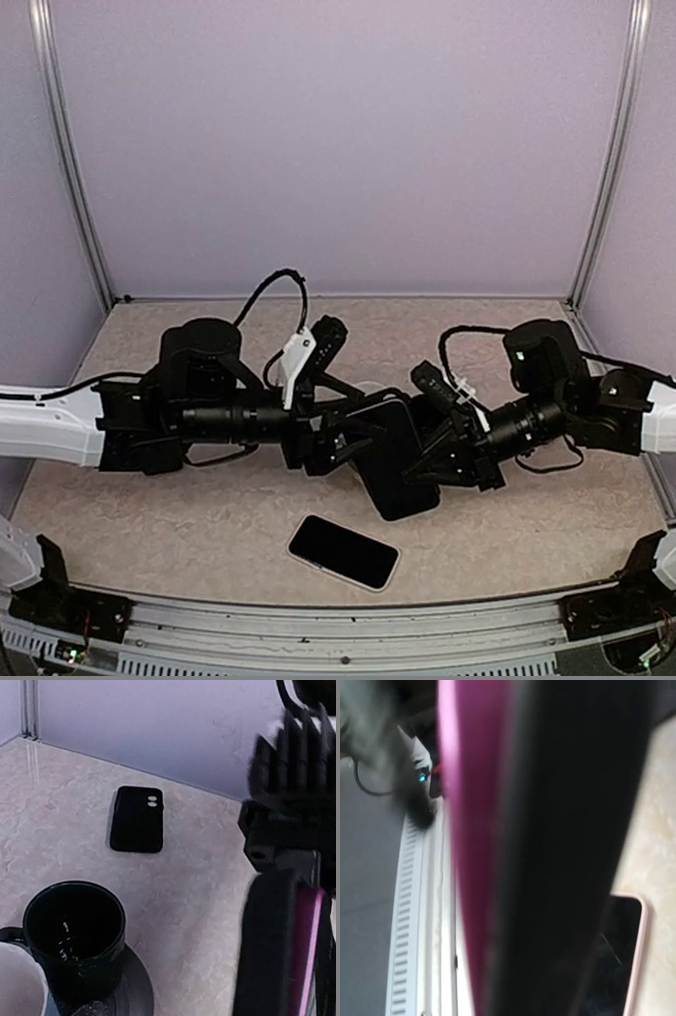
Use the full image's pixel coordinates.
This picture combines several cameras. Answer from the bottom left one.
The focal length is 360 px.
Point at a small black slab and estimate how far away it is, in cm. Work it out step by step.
Location: (136, 817)
Edges: (111, 818), (162, 821)
Span in pixels = sqrt((162 - 111)^2 + (821 - 818)^2) = 51 px
Real span ≈ 7.9 cm
Depth = focal length * real span / span in pixels = 360 * 7.9 / 51 = 55.8 cm
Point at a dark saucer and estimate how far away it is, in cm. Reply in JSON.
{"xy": [133, 998], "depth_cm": 32.0}
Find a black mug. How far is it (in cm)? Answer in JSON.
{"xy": [77, 932], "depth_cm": 34.1}
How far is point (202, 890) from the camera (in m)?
0.463
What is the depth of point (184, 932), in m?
0.408
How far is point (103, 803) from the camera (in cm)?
56.3
